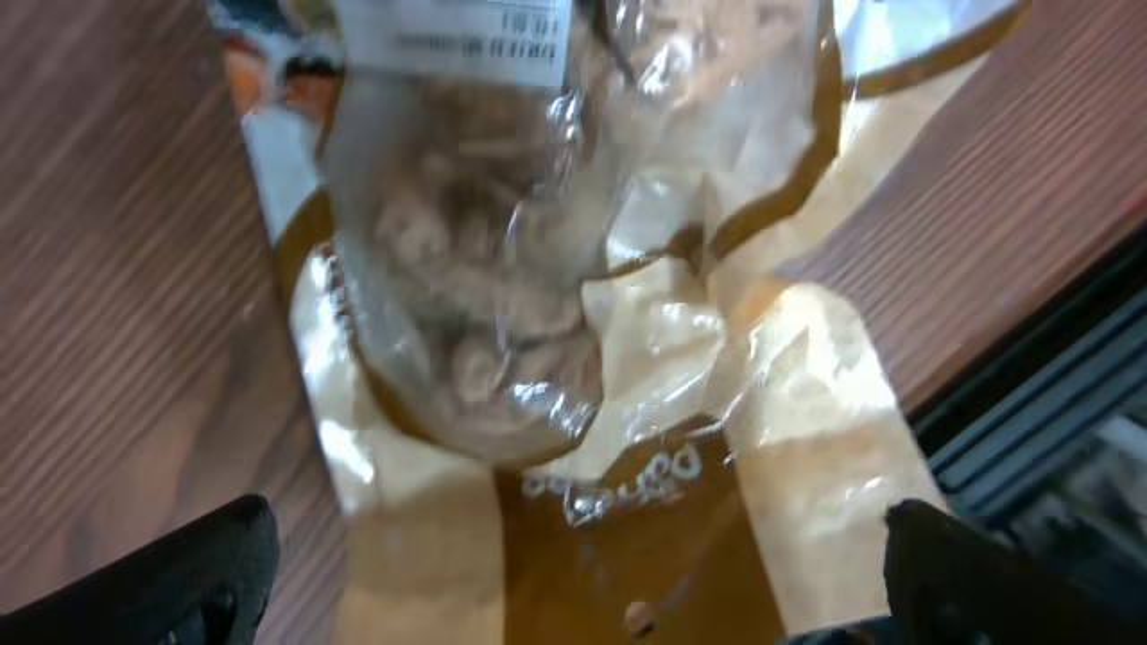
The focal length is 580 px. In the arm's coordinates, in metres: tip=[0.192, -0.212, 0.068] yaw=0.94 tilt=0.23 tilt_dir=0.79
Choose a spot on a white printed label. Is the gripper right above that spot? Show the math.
White printed label: pixel (495, 42)
Spot straight below the gripper: (527, 382)
Offset right in the image: about -0.005 m
Offset up in the image: about 0.071 m
Image right, in the arm's axes = (cos(yaw), sin(yaw)) = (cos(0.94), sin(0.94)) = (0.590, 0.808)
Image up, in the arm's axes = (-sin(yaw), cos(yaw)) = (-0.808, 0.590)
Move = offset right * image right + offset up * image up = -0.005 * (0.590, 0.808) + 0.071 * (-0.808, 0.590) = (-0.060, 0.038) m
New position = tip + move = (0.192, -0.212) + (-0.060, 0.038) = (0.132, -0.174) m
Distance to move = sqrt((-0.060)^2 + 0.038^2) = 0.071 m
Lined up (within 0.02 m)? 0.071 >= 0.02, so no
